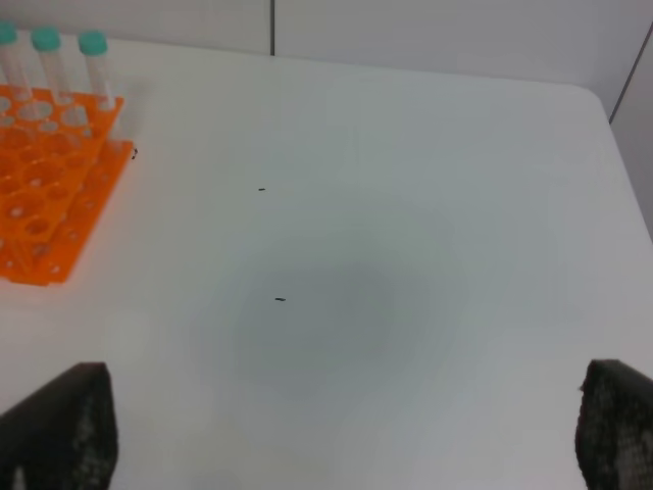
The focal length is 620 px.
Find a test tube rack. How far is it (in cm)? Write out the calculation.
Location: (62, 165)
Endpoints: (66, 106), (66, 280)
Size in pixels = 280 − 106 = 174 px
Physical size ≈ 14.3 cm
Depth = focal length × physical size / size in pixels = 620 × 14.3 / 174 = 51.0 cm
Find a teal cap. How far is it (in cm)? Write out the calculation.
Location: (92, 41)
Endpoints: (78, 45), (106, 41)
Size in pixels = √((106 − 78)² + (45 − 41)²) = 28 px
Physical size ≈ 2.1 cm
Depth = focal length × physical size / size in pixels = 620 × 2.1 / 28 = 46.5 cm
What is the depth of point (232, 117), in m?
0.612
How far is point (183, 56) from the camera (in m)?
0.675
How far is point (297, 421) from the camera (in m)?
0.408
